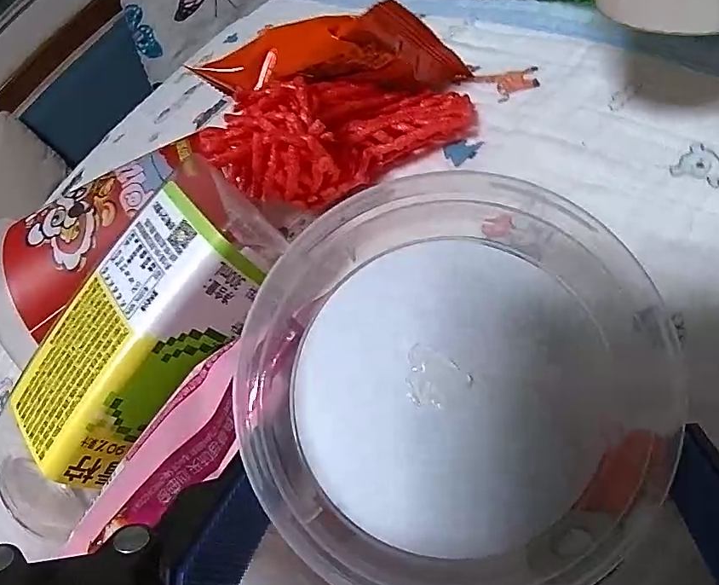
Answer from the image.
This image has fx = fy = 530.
does the yellow-labelled bottle near x=135, y=333 sit closer to the lens than the red snack can near x=75, y=239 does
Answer yes or no.
=> Yes.
does the pink wrapper near x=169, y=460 sit closer to the lens than the orange packet near x=339, y=51 does
Answer yes or no.
=> Yes.
does the point at x=143, y=57 sit closer to the lens than the point at x=440, y=23 does
Answer yes or no.
=> No.
does the point at x=240, y=120 sit closer to the lens than the point at x=152, y=349 does
Answer yes or no.
=> No.
does the point at x=698, y=40 sit closer to the lens than the point at x=503, y=397 does
Answer yes or no.
=> No.
camera to the point at x=654, y=114 distance pls
[mm] Tell me briefly.
=> Roughly 169 millimeters from the viewpoint.
